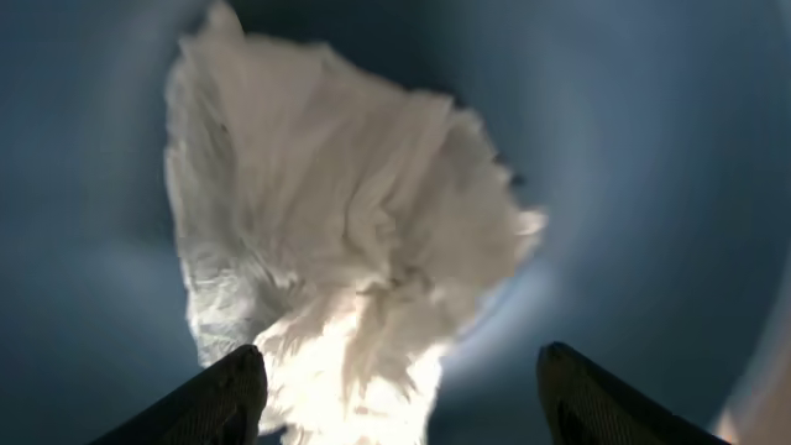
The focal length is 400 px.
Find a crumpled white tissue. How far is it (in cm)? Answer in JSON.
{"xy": [346, 235], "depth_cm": 10.6}
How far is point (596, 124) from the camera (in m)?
0.108
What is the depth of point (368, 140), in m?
0.105
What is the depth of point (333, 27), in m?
0.105
